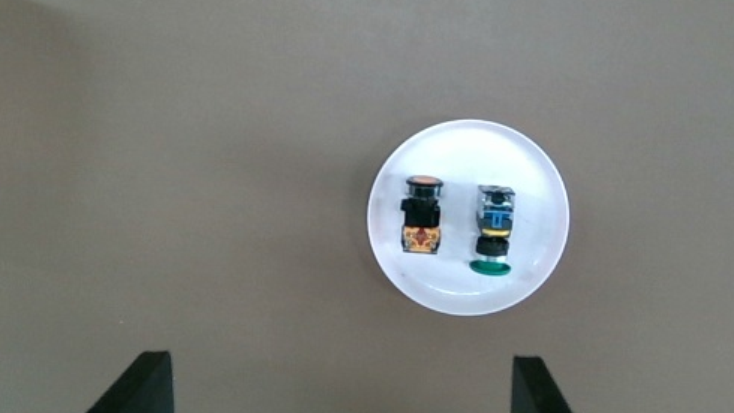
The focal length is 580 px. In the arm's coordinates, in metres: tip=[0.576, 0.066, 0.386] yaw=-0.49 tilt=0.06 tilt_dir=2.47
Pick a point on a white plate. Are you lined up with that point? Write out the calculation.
White plate: at (469, 153)
Where the gripper would land: (393, 179)
Gap right in the image ~ 0.071 m
Gap up in the image ~ 0.024 m
Image right, in the arm's axes = (cos(yaw), sin(yaw)) = (cos(-0.49), sin(-0.49)) = (0.882, -0.471)
Image up, in the arm's axes = (-sin(yaw), cos(yaw)) = (0.471, 0.882)
Move = gap right * image right + gap up * image up = 0.071 * (0.882, -0.471) + 0.024 * (0.471, 0.882) = (0.074, -0.012) m
Target = tip + move = (0.576, 0.066) + (0.074, -0.012) = (0.650, 0.054) m
Length of the move = sqrt(0.074**2 + (-0.012)**2) = 0.075 m
Lined up (within 0.02 m)? 0.075 >= 0.02, so no
